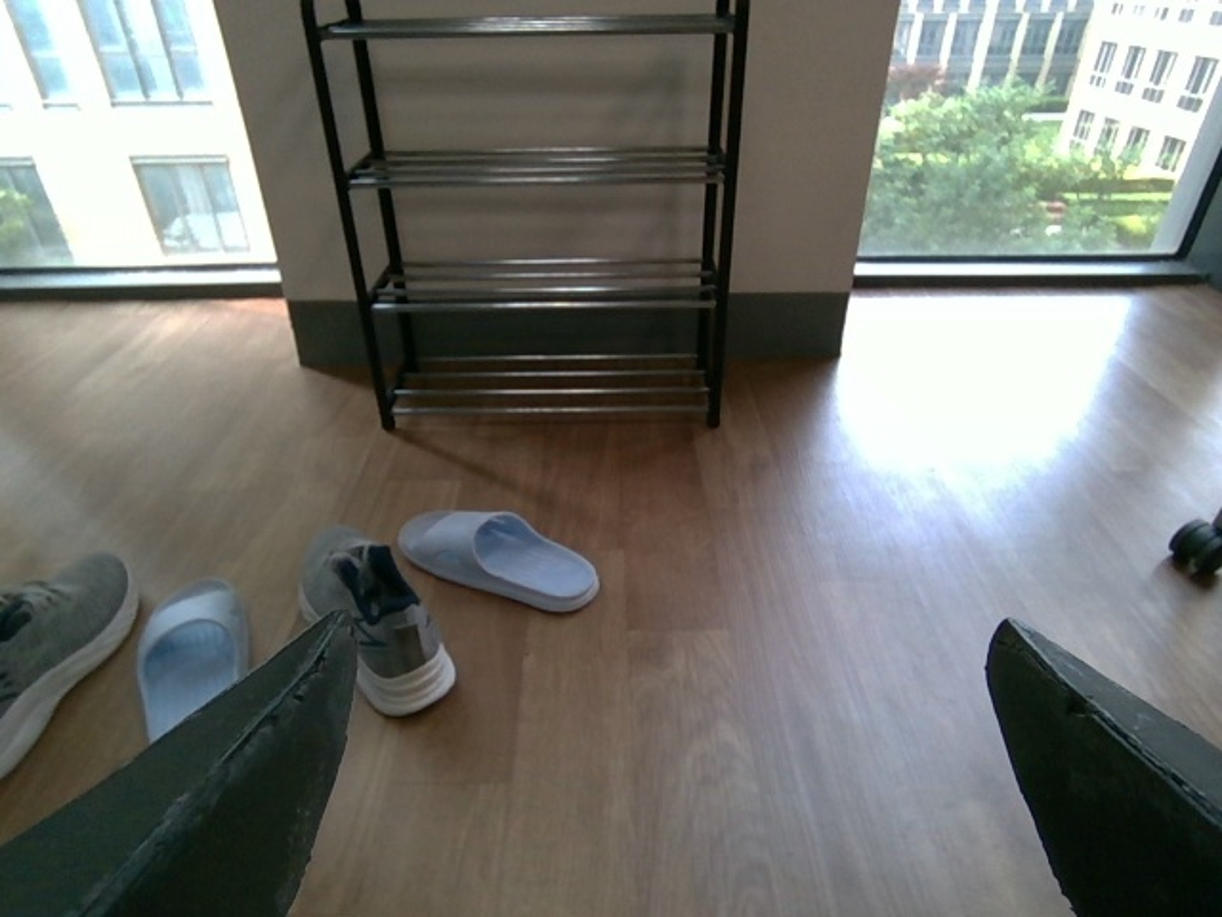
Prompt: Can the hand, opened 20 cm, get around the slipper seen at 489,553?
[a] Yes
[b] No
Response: a

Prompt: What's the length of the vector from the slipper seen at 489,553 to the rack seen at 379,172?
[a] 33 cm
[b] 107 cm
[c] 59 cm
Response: c

